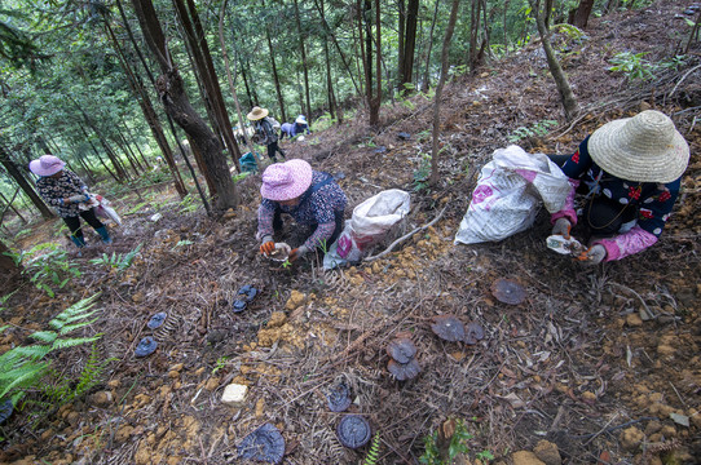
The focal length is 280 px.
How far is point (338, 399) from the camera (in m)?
1.87
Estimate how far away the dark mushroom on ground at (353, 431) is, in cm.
170.1
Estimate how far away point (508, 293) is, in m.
2.19
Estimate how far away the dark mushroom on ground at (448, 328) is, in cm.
204.7
